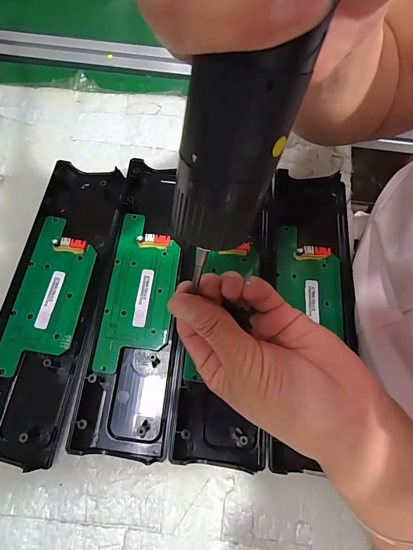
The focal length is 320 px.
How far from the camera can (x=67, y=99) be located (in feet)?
1.119

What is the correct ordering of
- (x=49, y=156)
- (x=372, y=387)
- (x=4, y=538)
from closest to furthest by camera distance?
(x=372, y=387)
(x=4, y=538)
(x=49, y=156)

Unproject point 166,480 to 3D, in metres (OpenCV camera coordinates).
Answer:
(-0.030, 0.147, 0.226)

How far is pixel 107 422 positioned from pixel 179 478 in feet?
0.215

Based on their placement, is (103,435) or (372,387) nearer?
(372,387)

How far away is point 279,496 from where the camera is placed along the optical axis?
22.9 centimetres

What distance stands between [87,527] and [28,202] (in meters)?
0.271

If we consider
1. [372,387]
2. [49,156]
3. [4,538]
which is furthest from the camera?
[49,156]

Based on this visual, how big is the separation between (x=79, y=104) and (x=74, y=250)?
0.181 m

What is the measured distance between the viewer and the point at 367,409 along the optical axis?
0.160 m

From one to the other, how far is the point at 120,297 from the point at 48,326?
6.1 centimetres

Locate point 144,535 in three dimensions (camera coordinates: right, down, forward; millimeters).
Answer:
(-43, 179, 215)

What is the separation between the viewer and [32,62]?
371 mm

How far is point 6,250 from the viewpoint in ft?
0.905

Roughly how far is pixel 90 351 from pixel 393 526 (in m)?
0.210

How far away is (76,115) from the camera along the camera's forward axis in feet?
1.094

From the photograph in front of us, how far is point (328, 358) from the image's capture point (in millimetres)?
173

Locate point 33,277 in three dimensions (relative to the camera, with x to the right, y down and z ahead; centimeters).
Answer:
(-14.7, 0.2, 26.0)

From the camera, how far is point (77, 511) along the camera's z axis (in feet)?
0.705

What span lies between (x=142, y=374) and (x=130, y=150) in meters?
0.219

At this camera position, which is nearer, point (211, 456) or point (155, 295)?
point (211, 456)

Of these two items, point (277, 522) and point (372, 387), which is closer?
point (372, 387)

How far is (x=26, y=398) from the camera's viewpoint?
0.236 metres
